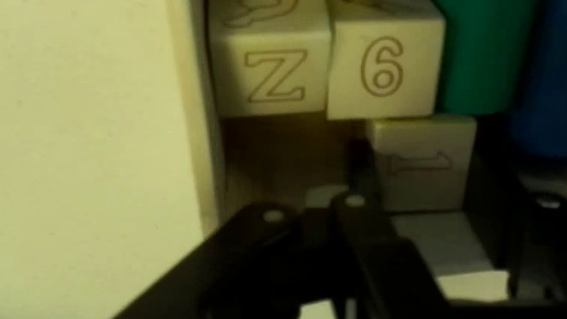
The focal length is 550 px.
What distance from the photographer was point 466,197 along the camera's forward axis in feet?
0.532

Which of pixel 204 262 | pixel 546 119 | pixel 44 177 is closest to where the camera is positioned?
pixel 204 262

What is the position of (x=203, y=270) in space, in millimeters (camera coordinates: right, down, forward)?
(-14, 20, 103)

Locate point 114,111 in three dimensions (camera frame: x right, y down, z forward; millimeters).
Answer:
(-55, -16, 182)

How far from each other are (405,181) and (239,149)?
4.9 cm

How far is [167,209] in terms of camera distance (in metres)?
0.205

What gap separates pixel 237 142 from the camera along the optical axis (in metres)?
0.164

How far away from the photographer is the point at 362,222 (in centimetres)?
11.7

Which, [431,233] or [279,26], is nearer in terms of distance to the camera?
[279,26]

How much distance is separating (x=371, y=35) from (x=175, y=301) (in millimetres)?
77

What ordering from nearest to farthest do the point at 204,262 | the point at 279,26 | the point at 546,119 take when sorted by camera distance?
the point at 204,262, the point at 279,26, the point at 546,119

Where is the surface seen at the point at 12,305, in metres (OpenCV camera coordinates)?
(-0.104, 0.056, 0.224)

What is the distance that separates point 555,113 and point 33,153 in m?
0.163

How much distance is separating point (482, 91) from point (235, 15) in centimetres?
6.8

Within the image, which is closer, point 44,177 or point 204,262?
point 204,262

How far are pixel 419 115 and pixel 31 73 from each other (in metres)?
0.118

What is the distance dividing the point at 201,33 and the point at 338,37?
1.29 inches

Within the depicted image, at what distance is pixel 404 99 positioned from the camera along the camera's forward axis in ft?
0.474

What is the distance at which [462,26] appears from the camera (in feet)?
0.455

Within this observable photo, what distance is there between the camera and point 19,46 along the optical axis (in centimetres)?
16.9

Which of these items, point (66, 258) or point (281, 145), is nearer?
point (281, 145)

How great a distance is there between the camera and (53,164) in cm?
19.1

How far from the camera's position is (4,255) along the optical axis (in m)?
0.210
